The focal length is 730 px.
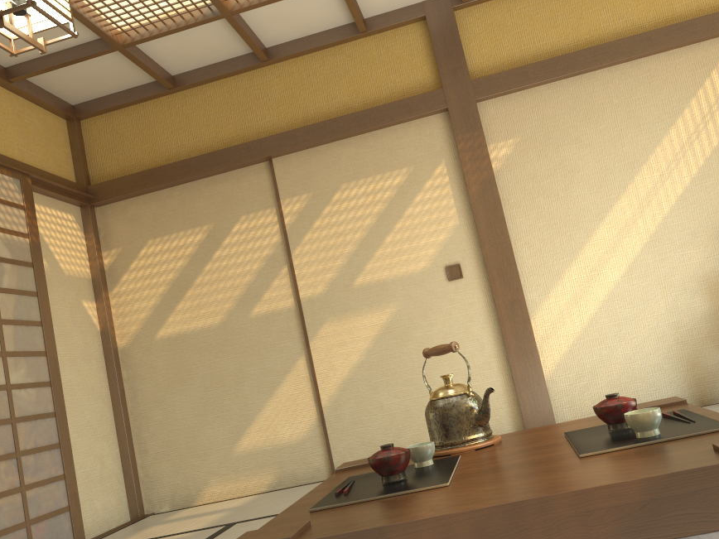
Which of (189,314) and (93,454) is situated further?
(189,314)

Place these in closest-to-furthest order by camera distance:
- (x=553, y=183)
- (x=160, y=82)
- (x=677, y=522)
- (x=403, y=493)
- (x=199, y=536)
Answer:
(x=677, y=522) < (x=403, y=493) < (x=199, y=536) < (x=553, y=183) < (x=160, y=82)

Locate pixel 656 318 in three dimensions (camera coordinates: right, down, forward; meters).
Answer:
(1.85, 0.30, 4.55)

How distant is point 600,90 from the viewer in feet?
15.7

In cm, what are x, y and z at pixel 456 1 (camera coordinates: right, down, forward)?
(66, -181, 495)

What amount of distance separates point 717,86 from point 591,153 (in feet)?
2.88

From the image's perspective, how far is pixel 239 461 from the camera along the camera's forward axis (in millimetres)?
5015

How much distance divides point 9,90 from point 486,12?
320cm

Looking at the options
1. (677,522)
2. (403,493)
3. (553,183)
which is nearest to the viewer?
(677,522)

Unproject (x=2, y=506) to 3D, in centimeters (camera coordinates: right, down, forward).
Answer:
(-180, 119, 373)

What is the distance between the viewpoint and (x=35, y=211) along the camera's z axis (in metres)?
4.59

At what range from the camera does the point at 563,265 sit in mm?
4699

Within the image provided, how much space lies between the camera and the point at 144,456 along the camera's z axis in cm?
515

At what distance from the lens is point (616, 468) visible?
1.29 meters

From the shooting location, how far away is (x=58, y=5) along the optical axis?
225 cm

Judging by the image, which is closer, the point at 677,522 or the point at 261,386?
the point at 677,522

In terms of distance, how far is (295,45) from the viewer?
5145 mm

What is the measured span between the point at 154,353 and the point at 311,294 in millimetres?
1217

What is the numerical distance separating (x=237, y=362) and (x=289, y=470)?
817mm

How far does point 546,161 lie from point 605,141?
40 cm

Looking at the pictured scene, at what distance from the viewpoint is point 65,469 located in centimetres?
428

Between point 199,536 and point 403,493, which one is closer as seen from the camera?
point 403,493

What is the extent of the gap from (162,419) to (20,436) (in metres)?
1.27
